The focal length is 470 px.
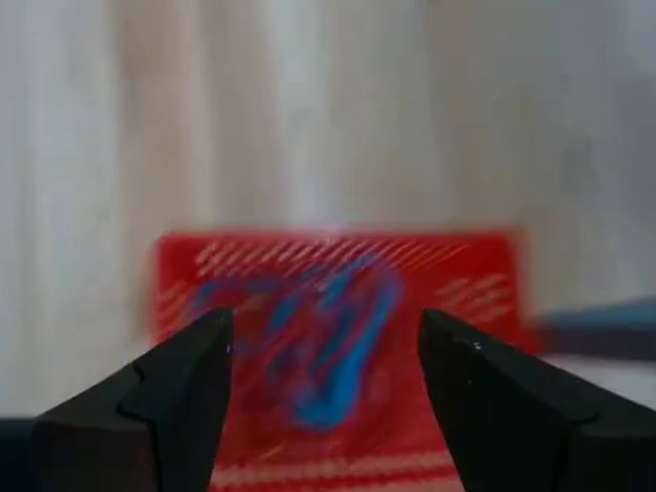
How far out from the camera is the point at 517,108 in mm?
292

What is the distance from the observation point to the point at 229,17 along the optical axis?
0.26 meters

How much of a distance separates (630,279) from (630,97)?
11.8cm

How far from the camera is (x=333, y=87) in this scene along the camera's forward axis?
10.41 inches

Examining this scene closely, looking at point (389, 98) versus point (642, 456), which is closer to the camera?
point (642, 456)

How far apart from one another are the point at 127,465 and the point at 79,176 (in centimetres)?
21.0

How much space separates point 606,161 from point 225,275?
24.6cm

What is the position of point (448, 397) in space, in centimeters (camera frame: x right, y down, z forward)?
(2.3, 2.9, 9.2)

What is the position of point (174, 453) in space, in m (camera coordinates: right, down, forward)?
(-0.022, 0.030, 0.065)

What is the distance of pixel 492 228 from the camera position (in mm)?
275

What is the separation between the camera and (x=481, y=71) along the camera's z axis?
29.0 centimetres

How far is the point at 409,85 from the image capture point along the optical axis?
0.907 feet

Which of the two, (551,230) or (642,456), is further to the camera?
(551,230)

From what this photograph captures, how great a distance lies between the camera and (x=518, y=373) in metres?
0.07

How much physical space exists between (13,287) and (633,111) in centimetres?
37.2

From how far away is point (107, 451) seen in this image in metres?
0.04

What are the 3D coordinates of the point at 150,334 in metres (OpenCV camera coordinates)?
(-0.087, 0.043, 0.220)

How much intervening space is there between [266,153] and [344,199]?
0.160 feet

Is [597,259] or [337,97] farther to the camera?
[597,259]

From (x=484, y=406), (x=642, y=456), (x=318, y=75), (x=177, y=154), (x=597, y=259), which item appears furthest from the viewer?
(x=597, y=259)

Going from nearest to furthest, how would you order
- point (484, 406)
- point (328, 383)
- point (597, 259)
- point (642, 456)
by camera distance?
point (642, 456)
point (484, 406)
point (328, 383)
point (597, 259)

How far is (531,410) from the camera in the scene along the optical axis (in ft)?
0.22

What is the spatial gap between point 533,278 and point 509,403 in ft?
0.72
